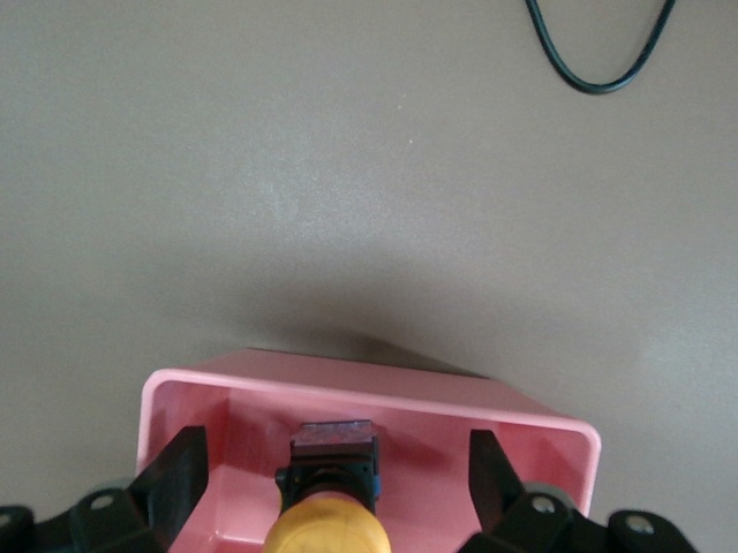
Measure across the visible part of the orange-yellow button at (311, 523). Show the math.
Actual size ≈ 3.2 cm
Opposite edges: (273, 523), (379, 523)
Apparent size = 379 - 273 = 106 px
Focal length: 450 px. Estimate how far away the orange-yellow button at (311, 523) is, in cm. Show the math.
Distance from the camera = focal length * actual size / apparent size = 450 * 3.2 / 106 = 13.6 cm
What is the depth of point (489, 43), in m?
0.202
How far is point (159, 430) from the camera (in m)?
0.142
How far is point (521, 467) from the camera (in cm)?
18.5
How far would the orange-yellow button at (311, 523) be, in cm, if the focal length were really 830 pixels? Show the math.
Distance from the camera = focal length * actual size / apparent size = 830 * 3.2 / 106 = 25.1 cm
